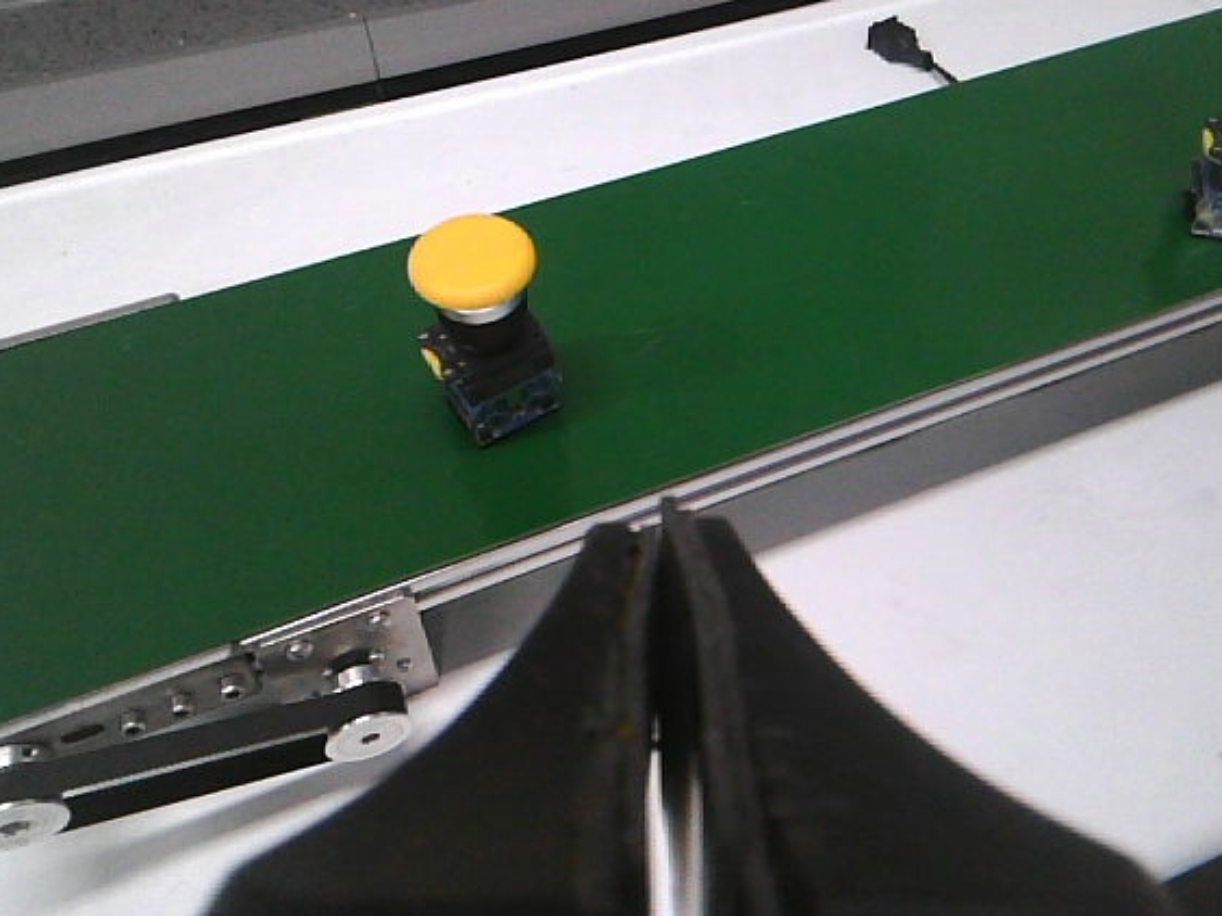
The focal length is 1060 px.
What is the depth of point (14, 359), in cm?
39.1
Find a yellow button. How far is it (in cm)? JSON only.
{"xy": [474, 259], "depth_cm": 31.1}
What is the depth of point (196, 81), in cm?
55.0
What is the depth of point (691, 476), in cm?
35.6
